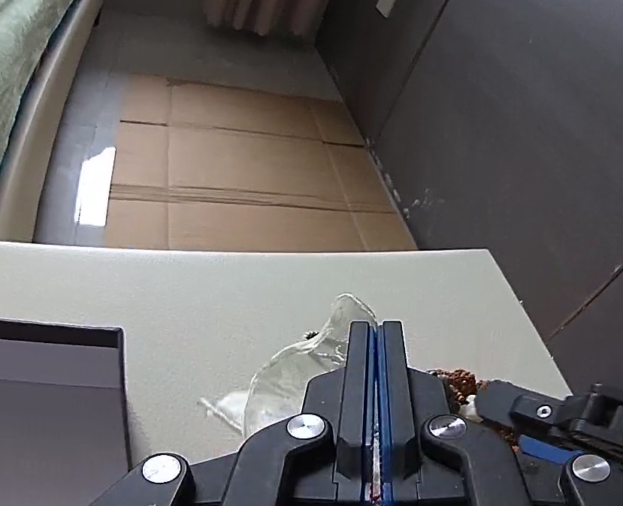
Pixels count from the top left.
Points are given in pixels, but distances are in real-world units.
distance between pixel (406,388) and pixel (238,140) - 109 centimeters
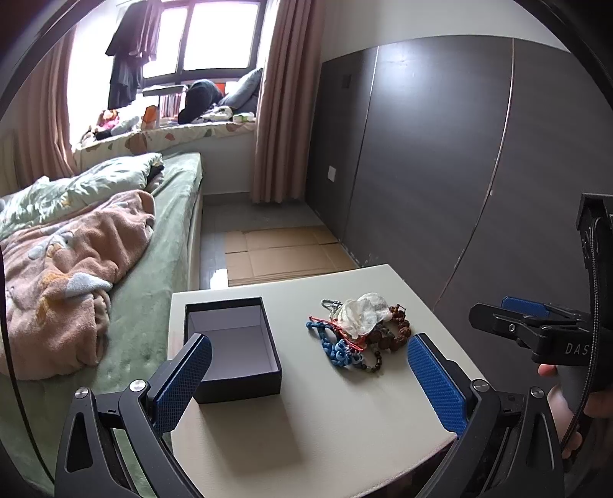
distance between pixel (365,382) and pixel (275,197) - 159 centimeters
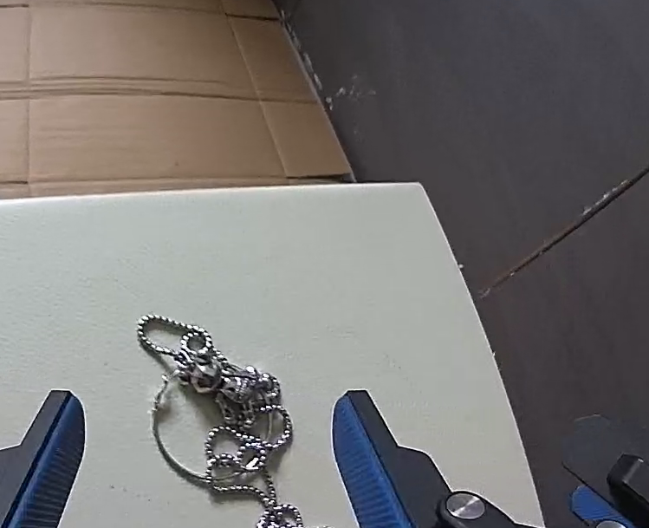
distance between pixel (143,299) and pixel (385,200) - 15 centimeters
